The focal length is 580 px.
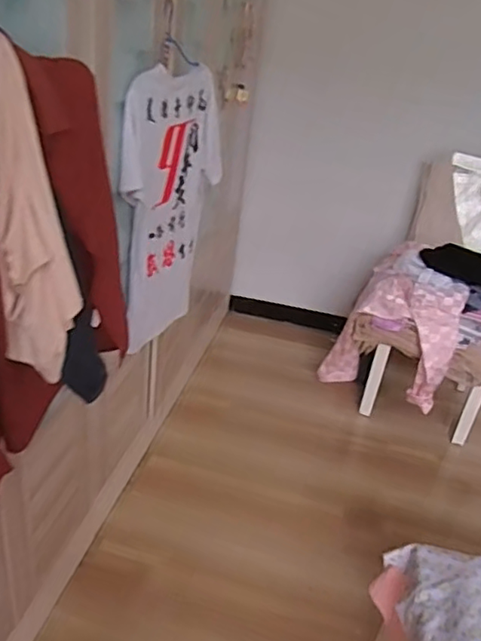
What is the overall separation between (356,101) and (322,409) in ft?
4.20

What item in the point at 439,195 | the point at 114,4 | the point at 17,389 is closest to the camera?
the point at 17,389

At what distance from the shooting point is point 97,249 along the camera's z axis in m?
1.00

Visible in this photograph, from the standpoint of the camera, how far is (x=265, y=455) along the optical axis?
228.9 cm

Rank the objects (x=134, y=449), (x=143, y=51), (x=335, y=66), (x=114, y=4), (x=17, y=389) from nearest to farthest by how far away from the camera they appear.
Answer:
(x=17, y=389)
(x=114, y=4)
(x=143, y=51)
(x=134, y=449)
(x=335, y=66)

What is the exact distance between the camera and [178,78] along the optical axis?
1338 millimetres

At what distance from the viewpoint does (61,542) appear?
1.32 meters

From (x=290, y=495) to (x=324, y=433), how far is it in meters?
0.27

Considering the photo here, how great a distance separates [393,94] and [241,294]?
1040mm

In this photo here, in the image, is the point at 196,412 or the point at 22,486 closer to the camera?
the point at 22,486

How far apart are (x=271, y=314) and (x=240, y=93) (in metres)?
1.01

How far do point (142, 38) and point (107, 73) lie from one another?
16.3 cm

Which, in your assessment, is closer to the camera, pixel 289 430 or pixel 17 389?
pixel 17 389

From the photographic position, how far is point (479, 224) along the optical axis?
7.164 ft

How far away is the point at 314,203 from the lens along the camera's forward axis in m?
2.58

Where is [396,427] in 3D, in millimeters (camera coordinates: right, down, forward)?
(570, 399, 2170)

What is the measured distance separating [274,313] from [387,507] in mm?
977

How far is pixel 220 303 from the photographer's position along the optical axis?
2.54 metres

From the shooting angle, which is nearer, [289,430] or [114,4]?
[114,4]

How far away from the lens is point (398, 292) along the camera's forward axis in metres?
1.94

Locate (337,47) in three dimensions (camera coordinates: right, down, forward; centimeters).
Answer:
(38.6, -109.7, 241.6)

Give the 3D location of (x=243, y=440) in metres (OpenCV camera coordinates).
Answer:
(0.008, 0.481, 2.309)

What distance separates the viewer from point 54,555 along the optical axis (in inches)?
51.12
